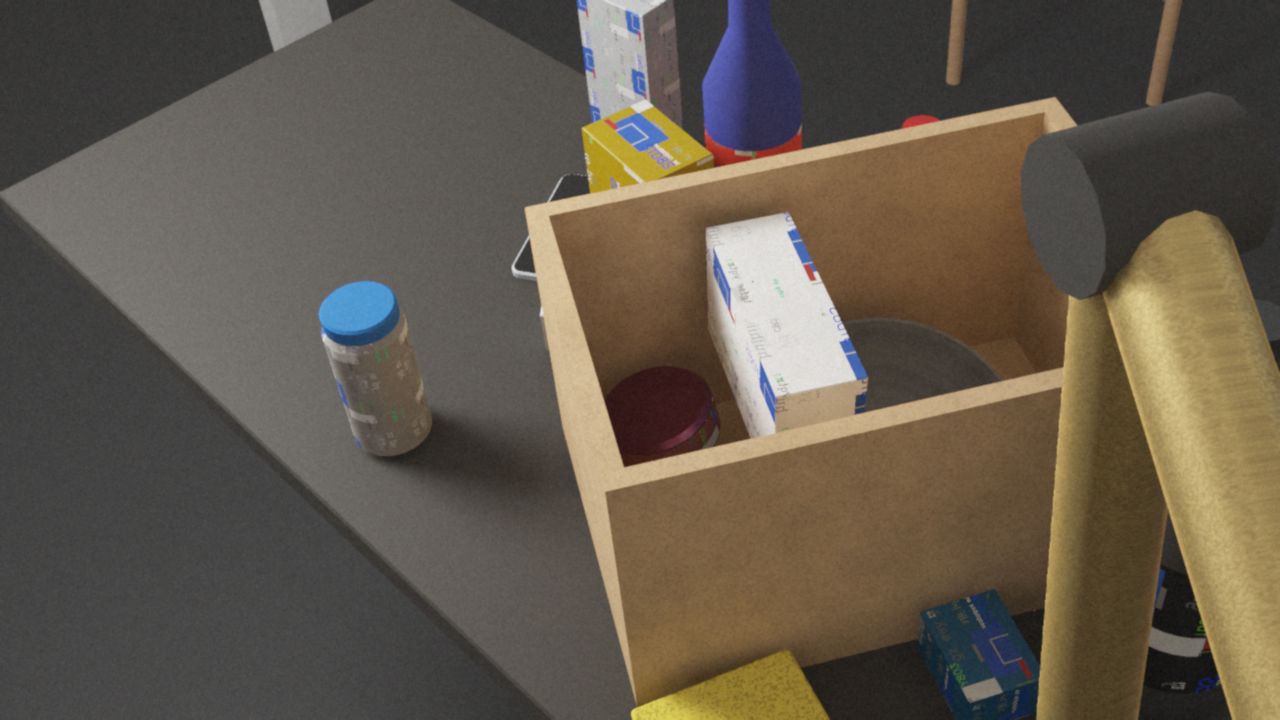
Prompt: please estimate depth for the can near column 662, row 414
Answer in a sentence.
Response: The depth is 104 centimeters.

Prompt: depth of the jar near column 375, row 368
Tell me briefly.
Response: Approximately 107 centimeters.

Prompt: Which is farther from the spot the photo was taken from, pixel column 879, row 16 or the box near column 980, row 659? Answer in a sentence.
Response: Pixel column 879, row 16 is the more distant one.

